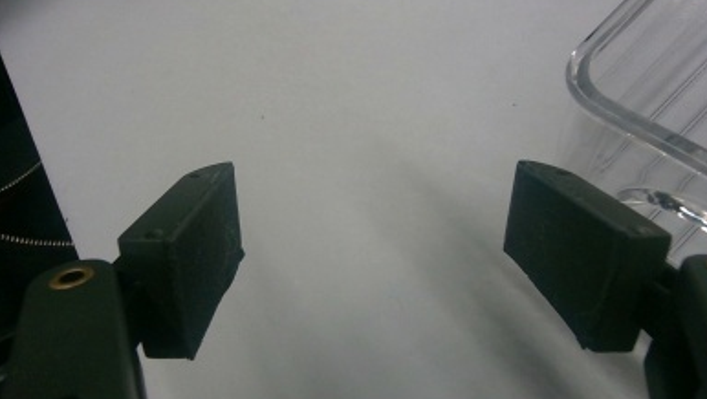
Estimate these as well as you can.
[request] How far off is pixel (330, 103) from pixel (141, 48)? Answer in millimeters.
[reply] Estimated: 147 mm.
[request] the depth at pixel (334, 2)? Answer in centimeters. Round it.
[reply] Somewhere near 21 cm.
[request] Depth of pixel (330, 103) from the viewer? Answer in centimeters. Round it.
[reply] Close to 18 cm.
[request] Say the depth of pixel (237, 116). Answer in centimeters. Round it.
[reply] 20 cm, roughly.
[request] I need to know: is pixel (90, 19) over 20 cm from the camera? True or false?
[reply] True
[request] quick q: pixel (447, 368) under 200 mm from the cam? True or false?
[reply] True
